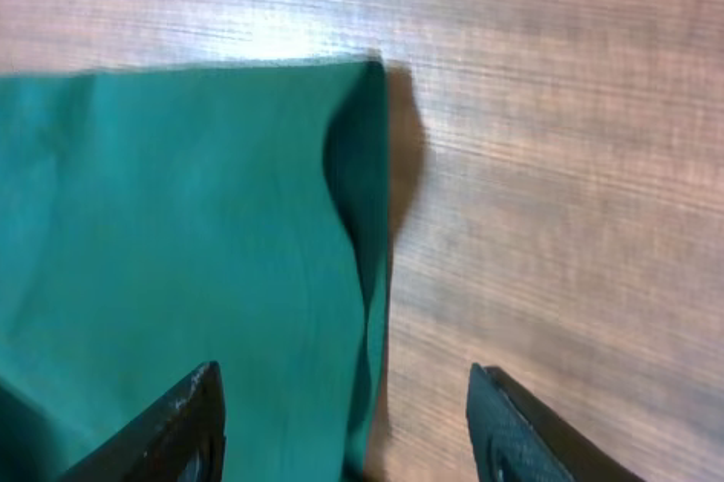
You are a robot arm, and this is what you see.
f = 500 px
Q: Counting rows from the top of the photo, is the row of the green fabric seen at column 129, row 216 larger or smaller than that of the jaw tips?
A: Smaller.
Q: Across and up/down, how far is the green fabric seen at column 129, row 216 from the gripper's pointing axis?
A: 102 mm to the left and 24 mm down.
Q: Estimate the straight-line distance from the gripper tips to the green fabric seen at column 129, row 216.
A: Approx. 162 mm.
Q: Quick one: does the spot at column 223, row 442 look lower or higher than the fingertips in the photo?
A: Lower.
